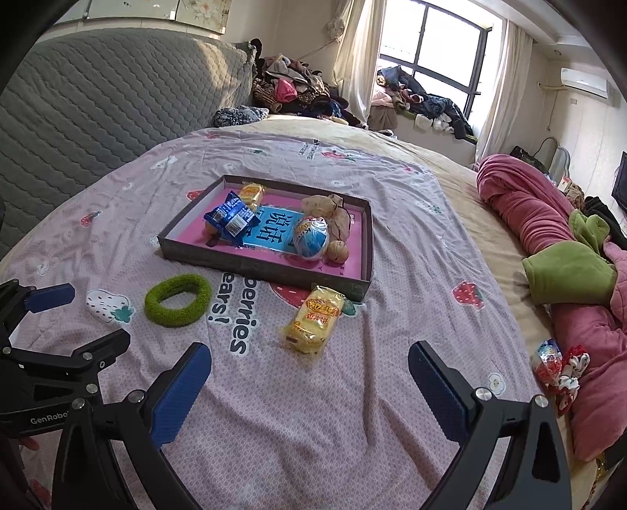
Along the viewing direction, how far away is the point at (395, 94) in metres? Approx. 1.993 m
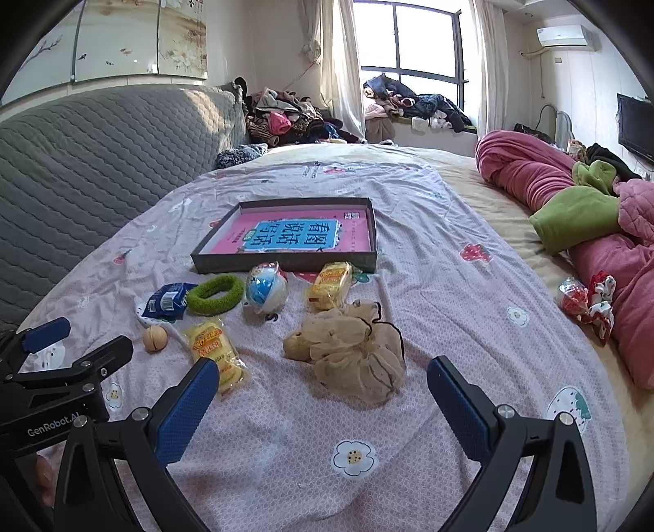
Along the viewing direction, how far away is the point at (440, 391) in metres? Approx. 0.094 m
